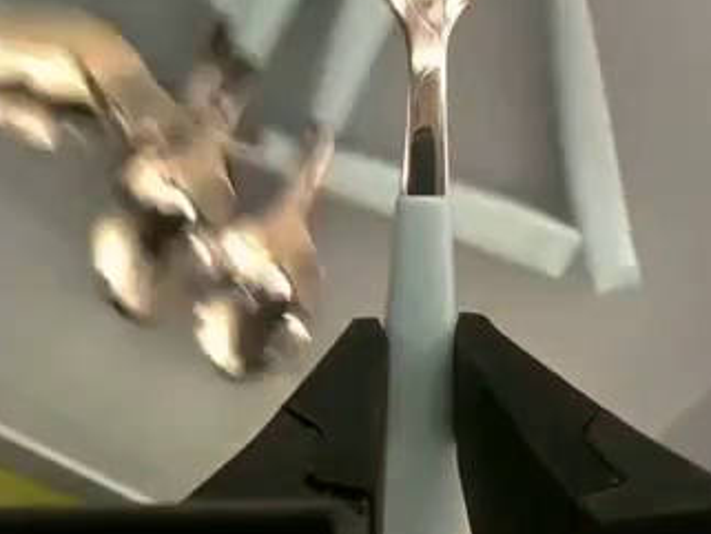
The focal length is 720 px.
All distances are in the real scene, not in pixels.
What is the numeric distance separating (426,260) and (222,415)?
13.3 centimetres

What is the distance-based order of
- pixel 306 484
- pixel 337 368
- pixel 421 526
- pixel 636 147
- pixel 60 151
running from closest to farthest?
pixel 306 484 → pixel 337 368 → pixel 421 526 → pixel 60 151 → pixel 636 147

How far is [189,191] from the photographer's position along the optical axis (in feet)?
0.593

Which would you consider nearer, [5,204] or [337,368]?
[337,368]

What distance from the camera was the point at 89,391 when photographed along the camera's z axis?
21.0 cm

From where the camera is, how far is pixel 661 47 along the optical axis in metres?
0.189

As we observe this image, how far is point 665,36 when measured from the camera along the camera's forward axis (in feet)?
0.616

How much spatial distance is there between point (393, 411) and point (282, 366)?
11.2 cm

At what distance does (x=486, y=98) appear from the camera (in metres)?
0.188

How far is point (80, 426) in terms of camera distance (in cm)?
21.4

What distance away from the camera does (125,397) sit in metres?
0.212

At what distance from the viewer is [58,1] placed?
164mm

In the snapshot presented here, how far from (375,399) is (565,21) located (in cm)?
13.7

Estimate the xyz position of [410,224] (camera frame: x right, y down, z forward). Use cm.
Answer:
(0.8, -0.6, 10.4)

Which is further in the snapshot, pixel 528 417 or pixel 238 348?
pixel 238 348

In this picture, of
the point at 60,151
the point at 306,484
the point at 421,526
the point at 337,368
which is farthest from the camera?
the point at 60,151

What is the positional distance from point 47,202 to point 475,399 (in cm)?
13.6

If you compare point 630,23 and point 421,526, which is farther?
point 630,23

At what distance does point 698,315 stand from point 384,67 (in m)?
0.130

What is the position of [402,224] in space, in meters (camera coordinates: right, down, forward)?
(0.007, -0.006, 0.104)

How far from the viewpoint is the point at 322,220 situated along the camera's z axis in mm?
194

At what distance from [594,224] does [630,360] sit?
2.23 inches

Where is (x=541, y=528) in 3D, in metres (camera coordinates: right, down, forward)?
(0.018, 0.025, 0.071)
